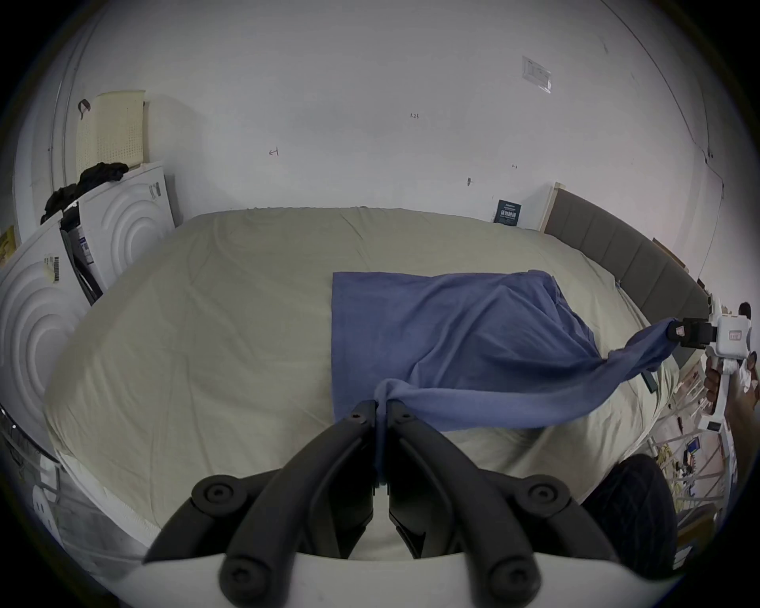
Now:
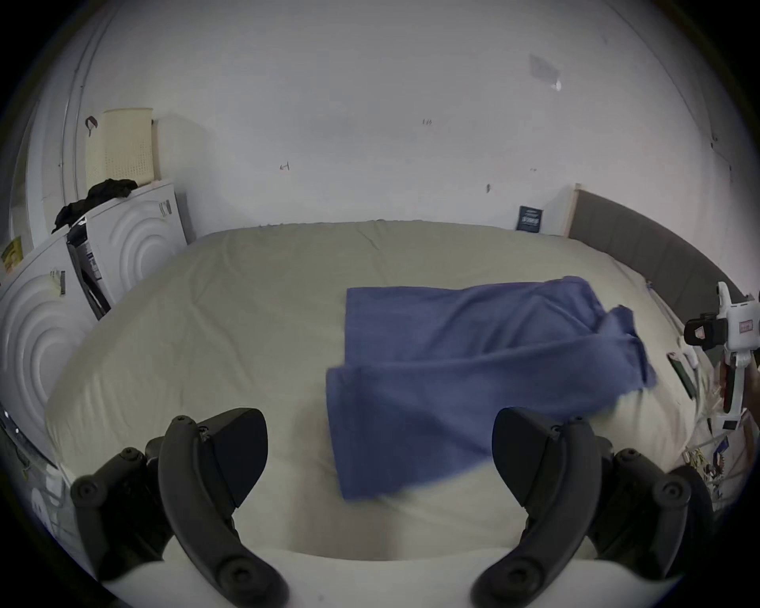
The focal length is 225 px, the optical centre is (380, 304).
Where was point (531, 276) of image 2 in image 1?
[500, 268]
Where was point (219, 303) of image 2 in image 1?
[215, 284]
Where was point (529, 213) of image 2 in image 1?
[507, 207]
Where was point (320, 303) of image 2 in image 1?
[309, 285]
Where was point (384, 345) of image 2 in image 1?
[365, 322]
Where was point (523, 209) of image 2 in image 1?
[502, 203]
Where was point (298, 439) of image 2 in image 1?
[295, 398]
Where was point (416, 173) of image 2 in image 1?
[400, 163]
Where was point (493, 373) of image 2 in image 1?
[455, 348]
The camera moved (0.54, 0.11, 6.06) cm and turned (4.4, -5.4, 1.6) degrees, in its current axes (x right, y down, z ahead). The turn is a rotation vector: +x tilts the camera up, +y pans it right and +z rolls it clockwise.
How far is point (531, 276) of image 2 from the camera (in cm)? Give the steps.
In image 1: (500, 268)
Lens distortion: too large to triangulate
Estimated depth ~ 52.0 cm
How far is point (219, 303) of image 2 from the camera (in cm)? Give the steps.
In image 1: (215, 284)
Lens distortion: too large to triangulate
Estimated depth ~ 39.3 cm
